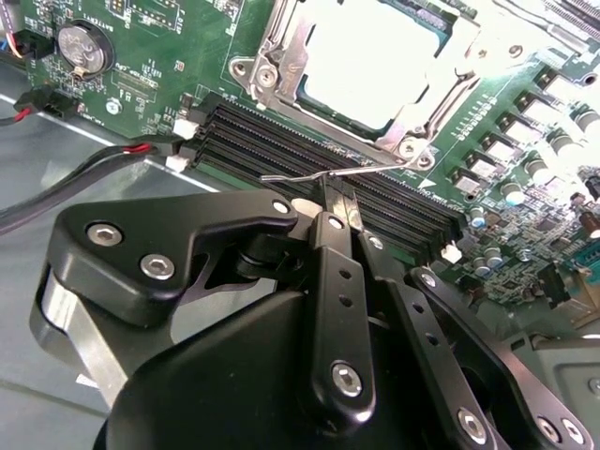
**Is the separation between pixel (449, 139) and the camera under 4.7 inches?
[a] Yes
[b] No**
b

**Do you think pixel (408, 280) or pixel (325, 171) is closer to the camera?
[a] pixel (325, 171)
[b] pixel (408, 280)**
b

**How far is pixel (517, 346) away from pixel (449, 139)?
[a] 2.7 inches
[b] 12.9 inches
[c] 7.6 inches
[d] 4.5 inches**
d

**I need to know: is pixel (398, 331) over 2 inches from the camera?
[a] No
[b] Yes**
b

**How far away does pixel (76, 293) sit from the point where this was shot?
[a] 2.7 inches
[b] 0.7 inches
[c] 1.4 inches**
a

